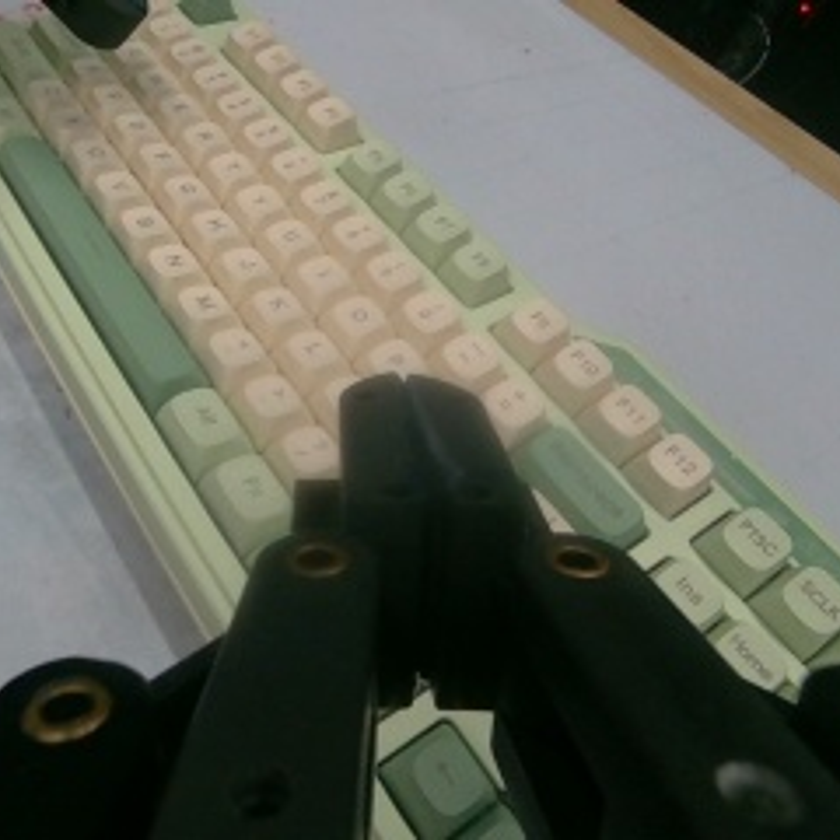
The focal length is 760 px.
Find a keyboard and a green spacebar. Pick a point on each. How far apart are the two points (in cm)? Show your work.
Keyboard: at (243, 264), depth ≈ 22.8 cm
Green spacebar: at (134, 327), depth ≈ 20.8 cm
Offset across the image ≈ 3.4 cm
Depth offset = 22.8 − 20.8 = 2.0 cm
Distance = √(offset across the image² + depth offset²) = √(3.4² + 2.0²) = 3.9 cm
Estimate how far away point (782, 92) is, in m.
1.730
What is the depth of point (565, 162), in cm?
36.1
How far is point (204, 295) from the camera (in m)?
0.218
